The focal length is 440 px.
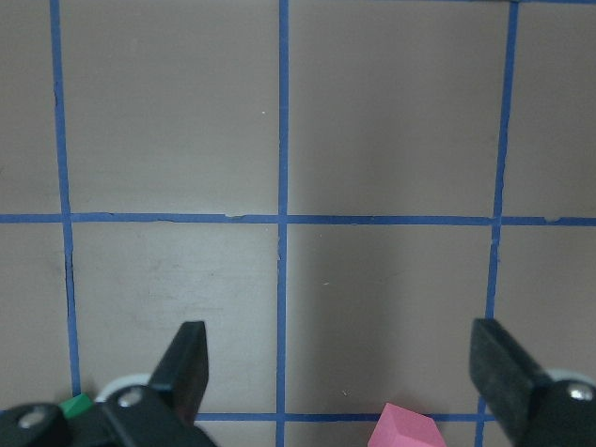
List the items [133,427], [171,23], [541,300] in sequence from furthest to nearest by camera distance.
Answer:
[541,300]
[171,23]
[133,427]

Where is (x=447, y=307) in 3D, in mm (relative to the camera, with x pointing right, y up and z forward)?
(171, -97, 501)

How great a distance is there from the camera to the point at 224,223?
49.0 cm

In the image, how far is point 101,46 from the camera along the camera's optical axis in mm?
464

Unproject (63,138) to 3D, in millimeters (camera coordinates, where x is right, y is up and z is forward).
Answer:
(-253, 92, 478)

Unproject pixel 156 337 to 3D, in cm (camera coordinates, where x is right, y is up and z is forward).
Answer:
(-16.3, -13.1, 50.9)

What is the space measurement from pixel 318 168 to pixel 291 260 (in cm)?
10.7

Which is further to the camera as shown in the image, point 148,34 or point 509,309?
point 509,309

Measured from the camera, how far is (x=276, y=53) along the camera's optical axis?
0.464 meters

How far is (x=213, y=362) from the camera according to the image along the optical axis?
51.3 cm

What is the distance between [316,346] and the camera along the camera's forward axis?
0.509 meters

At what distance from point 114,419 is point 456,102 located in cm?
46.4

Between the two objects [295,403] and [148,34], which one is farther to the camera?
[295,403]

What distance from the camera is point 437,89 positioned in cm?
46.8

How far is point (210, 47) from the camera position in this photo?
0.464m

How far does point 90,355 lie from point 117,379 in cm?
4.2

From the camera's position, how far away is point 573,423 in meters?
0.086

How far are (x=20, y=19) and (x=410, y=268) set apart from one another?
1.621 ft

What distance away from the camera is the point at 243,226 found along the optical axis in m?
0.490

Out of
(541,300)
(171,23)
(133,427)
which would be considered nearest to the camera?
(133,427)

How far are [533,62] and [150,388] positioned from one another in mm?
504

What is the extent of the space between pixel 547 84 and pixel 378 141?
0.191m
